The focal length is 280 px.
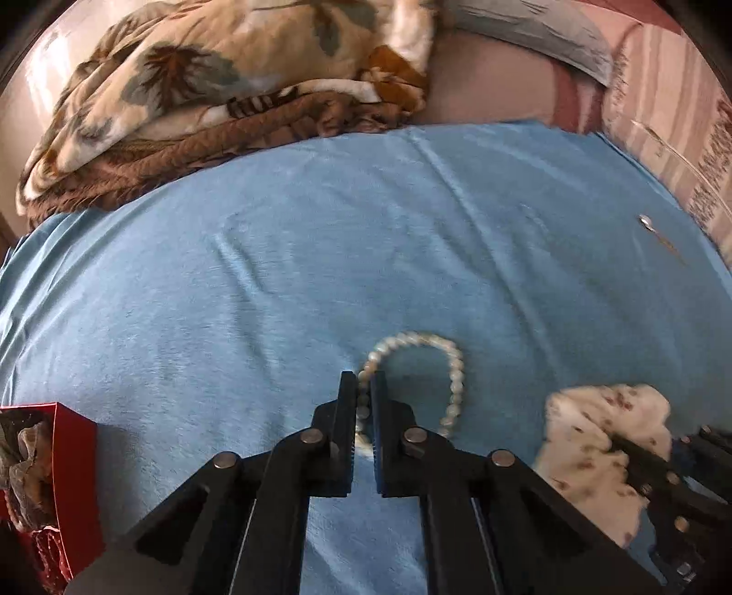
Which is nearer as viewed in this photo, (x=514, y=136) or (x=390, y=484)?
(x=390, y=484)

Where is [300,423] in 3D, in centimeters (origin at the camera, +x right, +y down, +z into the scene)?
(-2.8, 5.2, 11.5)

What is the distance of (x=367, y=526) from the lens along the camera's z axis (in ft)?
0.289

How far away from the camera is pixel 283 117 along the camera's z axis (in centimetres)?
25.9

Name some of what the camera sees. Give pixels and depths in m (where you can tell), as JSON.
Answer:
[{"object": "red box", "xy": [73, 457]}, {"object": "scrunchie", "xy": [590, 439]}, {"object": "blue bedsheet", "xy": [320, 256], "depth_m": 0.169}, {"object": "leaf-print blanket", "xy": [206, 92], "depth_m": 0.196}, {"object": "white pearl bracelet", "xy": [452, 366]}]

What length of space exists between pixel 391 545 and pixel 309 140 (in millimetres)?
361

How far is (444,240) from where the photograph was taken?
172mm

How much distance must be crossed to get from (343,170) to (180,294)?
0.548 ft

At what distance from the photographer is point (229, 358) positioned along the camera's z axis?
13.3cm

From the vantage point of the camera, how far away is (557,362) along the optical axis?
0.400 ft

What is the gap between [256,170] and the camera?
24.4cm

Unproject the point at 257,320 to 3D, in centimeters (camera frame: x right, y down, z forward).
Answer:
(-5.8, 0.8, 14.5)

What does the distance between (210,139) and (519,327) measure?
13.81 inches

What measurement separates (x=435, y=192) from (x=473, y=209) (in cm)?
3.4

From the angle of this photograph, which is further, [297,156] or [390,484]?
[297,156]

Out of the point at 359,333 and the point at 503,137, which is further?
the point at 503,137

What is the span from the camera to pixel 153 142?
229 millimetres

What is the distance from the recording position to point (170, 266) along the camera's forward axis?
0.573 ft
